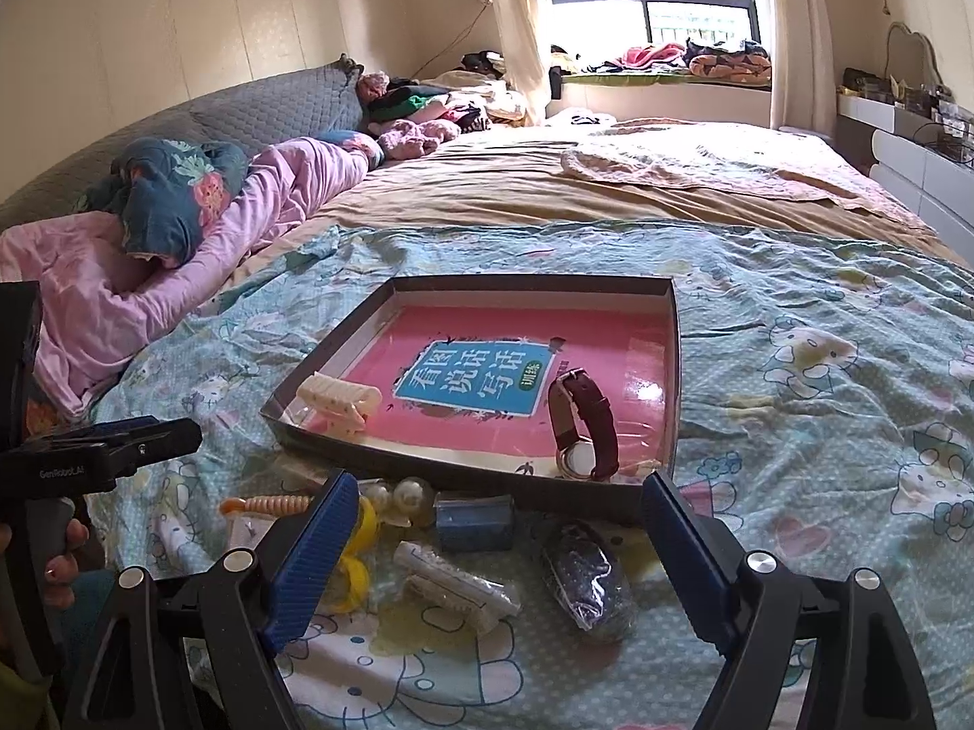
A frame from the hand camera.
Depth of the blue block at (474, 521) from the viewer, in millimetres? Approximately 207 millimetres.
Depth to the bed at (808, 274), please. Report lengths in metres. Roughly 0.381 metres from the viewpoint.
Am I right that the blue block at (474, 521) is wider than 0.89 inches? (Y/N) Y.
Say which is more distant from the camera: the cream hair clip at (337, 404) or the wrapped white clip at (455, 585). The cream hair clip sits farther back.
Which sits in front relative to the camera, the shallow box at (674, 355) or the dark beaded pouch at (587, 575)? The dark beaded pouch is in front.
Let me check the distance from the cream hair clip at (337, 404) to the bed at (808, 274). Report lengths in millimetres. Best guess: 510 millimetres.
